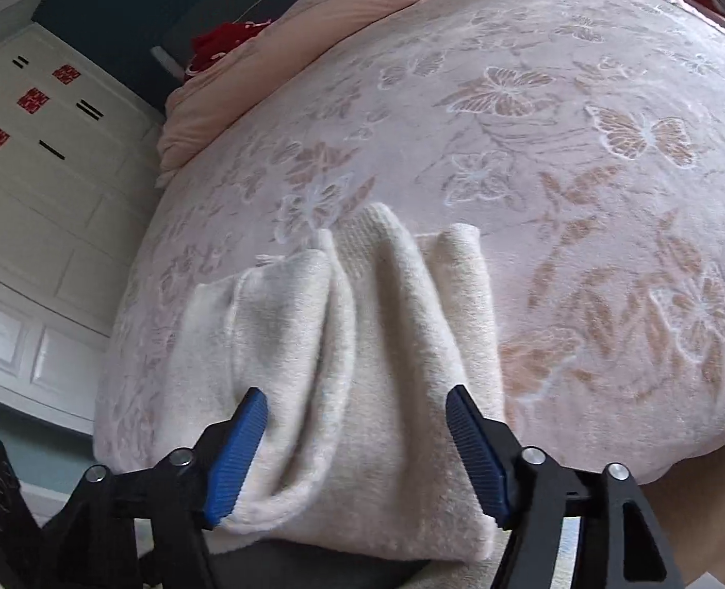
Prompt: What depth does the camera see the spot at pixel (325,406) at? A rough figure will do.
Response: The camera is separated from the spot at pixel (325,406) by 17 cm.

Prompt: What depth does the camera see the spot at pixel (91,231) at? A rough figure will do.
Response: The camera is separated from the spot at pixel (91,231) by 116 cm.

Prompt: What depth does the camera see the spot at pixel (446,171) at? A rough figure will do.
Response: The camera is separated from the spot at pixel (446,171) by 28 cm.

